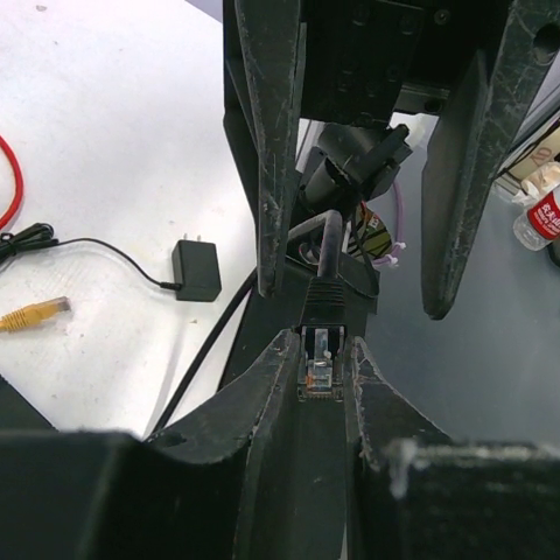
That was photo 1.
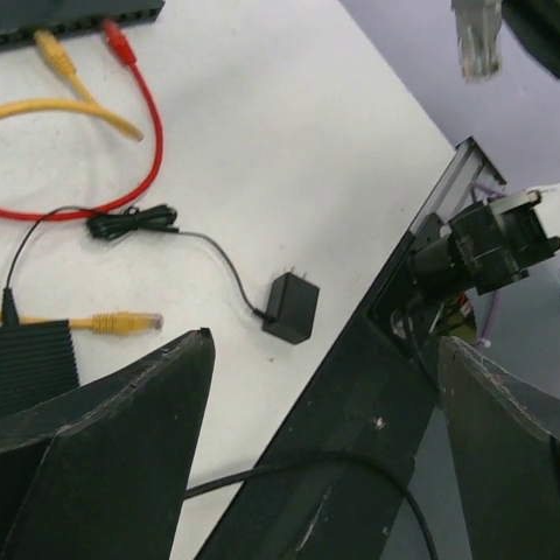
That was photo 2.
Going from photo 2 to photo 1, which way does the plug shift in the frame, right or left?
left
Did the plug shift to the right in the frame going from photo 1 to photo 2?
yes
